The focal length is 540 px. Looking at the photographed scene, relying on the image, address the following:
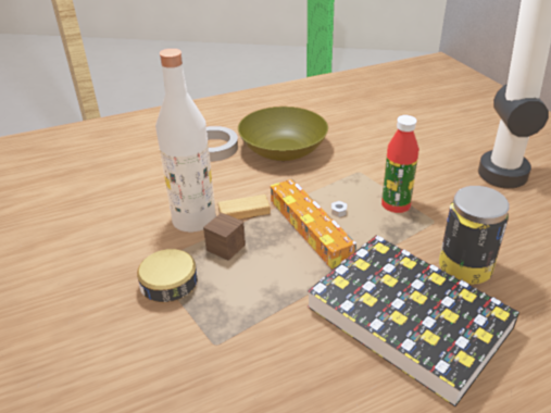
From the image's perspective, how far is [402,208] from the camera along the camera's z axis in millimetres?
958

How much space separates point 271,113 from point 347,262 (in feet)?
1.582

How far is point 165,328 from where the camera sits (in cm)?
77.3

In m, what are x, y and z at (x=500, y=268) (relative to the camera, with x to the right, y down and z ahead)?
(0.359, 0.100, 0.843)

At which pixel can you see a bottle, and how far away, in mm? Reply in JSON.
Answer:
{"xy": [184, 150], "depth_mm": 844}

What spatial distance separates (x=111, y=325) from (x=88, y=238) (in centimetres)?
20.6

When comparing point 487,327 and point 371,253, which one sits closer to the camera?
point 487,327

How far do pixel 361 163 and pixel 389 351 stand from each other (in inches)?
19.09

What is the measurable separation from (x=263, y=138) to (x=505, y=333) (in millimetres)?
646

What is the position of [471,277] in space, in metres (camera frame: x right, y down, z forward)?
(0.296, 0.108, 0.803)

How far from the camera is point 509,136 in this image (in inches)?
38.27

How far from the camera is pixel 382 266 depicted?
808mm

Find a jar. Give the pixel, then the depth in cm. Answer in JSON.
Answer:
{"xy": [474, 234], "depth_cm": 75.5}

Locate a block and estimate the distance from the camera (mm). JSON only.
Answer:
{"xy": [224, 236], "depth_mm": 850}

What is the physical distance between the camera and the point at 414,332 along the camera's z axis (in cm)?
70.7

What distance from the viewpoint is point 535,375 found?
68.5 centimetres

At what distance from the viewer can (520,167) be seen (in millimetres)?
1010

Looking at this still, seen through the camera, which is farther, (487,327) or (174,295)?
(174,295)

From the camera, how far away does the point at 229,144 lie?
1.124 meters
